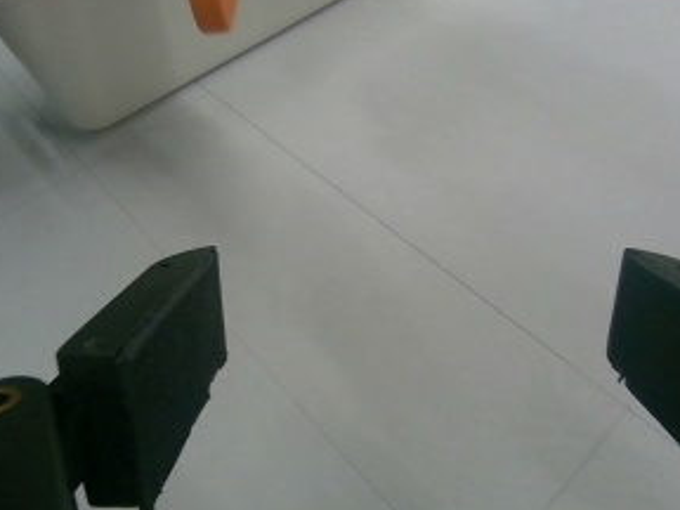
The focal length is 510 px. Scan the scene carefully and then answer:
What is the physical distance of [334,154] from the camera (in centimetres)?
29.9

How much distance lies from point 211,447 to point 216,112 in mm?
212

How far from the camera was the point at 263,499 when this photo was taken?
0.197m

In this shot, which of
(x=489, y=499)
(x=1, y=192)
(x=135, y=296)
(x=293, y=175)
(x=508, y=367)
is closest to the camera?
(x=135, y=296)

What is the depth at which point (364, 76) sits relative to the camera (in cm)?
33.7

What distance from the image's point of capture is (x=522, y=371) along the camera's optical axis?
0.209m

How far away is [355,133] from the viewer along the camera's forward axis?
30.6 cm

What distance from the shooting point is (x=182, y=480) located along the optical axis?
205 millimetres

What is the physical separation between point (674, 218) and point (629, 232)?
0.025m

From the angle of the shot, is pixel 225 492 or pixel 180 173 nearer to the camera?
pixel 225 492

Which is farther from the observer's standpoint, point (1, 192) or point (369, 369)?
point (1, 192)

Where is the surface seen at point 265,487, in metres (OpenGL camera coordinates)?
(-0.028, -0.090, -0.199)

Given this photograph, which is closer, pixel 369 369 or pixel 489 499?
pixel 489 499

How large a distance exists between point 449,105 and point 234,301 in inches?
6.88

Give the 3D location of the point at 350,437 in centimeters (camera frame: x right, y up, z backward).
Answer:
(0.5, -7.3, -20.4)

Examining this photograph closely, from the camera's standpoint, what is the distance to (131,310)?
0.248 feet

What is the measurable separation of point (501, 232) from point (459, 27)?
184 millimetres

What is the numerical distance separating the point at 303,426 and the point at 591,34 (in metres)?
0.311

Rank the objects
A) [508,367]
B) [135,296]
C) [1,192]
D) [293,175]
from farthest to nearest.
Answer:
[1,192] > [293,175] > [508,367] > [135,296]

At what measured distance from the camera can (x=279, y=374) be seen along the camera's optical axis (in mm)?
225

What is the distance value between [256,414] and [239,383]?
0.016 m

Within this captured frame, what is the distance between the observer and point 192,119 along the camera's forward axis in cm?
33.3

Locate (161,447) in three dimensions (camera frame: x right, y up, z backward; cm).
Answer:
(-2.6, -2.8, -7.5)
